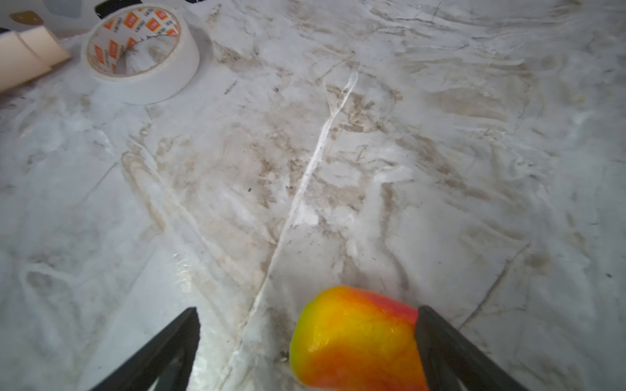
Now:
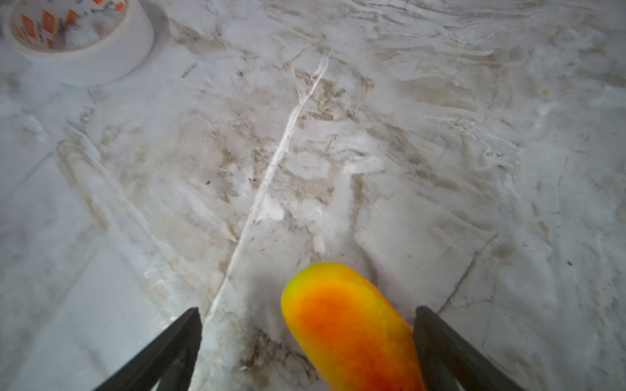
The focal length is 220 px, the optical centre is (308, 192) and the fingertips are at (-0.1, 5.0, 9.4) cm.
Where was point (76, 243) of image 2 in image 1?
[139, 242]
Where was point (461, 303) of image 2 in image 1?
[492, 310]
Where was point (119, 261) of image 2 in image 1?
[174, 258]
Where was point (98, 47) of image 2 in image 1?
[157, 71]
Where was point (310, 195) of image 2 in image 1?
[342, 202]
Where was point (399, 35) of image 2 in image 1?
[426, 48]
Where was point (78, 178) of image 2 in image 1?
[139, 184]
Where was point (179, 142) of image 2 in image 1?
[223, 153]
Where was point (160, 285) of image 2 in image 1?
[210, 281]
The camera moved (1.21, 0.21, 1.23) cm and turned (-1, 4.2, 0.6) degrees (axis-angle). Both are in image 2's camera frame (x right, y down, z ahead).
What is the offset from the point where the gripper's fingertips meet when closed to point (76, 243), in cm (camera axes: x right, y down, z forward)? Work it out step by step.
In image 1: (139, 242)
Lens distortion: small
With the camera's turn undone = (139, 242) rotated by (1, -4.2, -0.6) degrees = (113, 243)
Shift in x = 113 - 76 = 37 px
Pixels from centre = 113 - 308 = -195 px
Depth = (focal length * move right - pixels from centre * move ahead) / shift = (220 * 1.21 - (-195) * 1.23) / 37 = (266.2 - (-239.85)) / 37 = 506.05 / 37 = 13.7 cm
Right of the camera ≈ -14.5 cm
Down from the camera ≈ 3.0 cm
From the fingertips = (right, down, depth) - fingertips = (-14.5, 3.0, 13.7) - (-0.1, 5.0, 9.4) = (-14.4, -2.0, 4.3) cm
Between the fingers? no
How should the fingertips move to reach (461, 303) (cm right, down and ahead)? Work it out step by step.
In image 1: (492, 310)
Lens distortion: small
With the camera's turn undone = (492, 310) rotated by (1, -4.2, -0.6) degrees = (466, 297)
Shift in y = 297 - 303 = -6 px, too small to triangulate
Estimated depth ≈ 13.2 cm
Right of the camera ≈ 9.2 cm
Down from the camera ≈ 6.3 cm
From the fingertips = (right, down, depth) - fingertips = (9.2, 6.3, 13.2) - (-0.1, 5.0, 9.4) = (9.3, 1.3, 3.8) cm
Between the fingers? no
